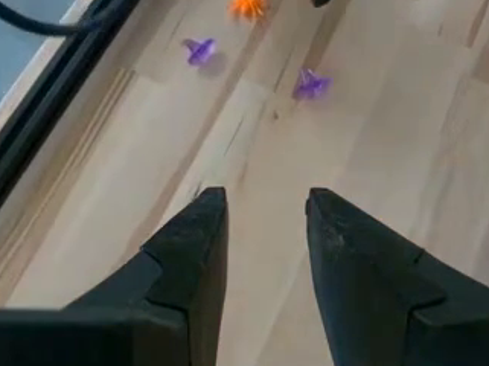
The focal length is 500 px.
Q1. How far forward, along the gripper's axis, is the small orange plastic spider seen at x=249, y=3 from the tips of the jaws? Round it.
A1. approx. 0.27 m

